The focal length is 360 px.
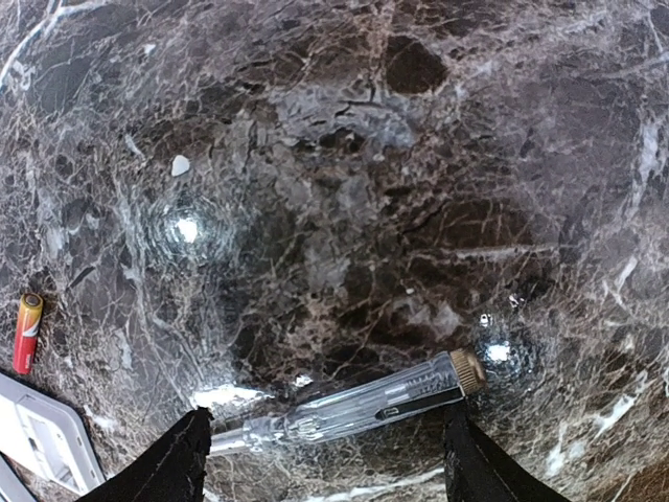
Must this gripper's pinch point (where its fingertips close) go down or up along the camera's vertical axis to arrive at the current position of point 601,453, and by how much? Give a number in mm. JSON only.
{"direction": "down", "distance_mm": 26}

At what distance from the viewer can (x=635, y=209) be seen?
0.257 ft

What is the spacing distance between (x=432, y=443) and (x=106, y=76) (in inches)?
6.36

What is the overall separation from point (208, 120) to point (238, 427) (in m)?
0.099

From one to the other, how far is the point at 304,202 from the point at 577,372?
100mm

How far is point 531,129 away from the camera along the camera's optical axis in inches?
3.15

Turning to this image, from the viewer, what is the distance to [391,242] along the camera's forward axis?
0.091 metres

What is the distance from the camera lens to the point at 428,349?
0.096 m

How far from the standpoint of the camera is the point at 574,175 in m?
0.080

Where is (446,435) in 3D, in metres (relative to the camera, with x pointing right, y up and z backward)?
(0.035, -0.053, -0.090)

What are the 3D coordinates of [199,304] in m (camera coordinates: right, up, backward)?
(-0.038, -0.016, -0.103)

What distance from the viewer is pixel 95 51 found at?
9.2cm

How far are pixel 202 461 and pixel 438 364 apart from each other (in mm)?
73

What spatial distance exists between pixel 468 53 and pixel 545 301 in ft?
0.233

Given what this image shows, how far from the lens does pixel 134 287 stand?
0.106 meters

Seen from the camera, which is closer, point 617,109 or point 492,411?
point 617,109

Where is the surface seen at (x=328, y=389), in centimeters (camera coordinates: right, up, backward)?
(0.1, -4.2, -10.3)

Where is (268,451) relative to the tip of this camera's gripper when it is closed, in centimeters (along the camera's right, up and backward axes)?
(-2.0, -1.8, -1.8)

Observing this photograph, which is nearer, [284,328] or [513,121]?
[513,121]

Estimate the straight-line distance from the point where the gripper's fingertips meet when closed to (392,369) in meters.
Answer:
0.027

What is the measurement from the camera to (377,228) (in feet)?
0.299

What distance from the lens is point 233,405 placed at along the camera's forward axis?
109 millimetres

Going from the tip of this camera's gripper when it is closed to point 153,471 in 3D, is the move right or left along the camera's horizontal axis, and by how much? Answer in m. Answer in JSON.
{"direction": "left", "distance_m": 0.037}
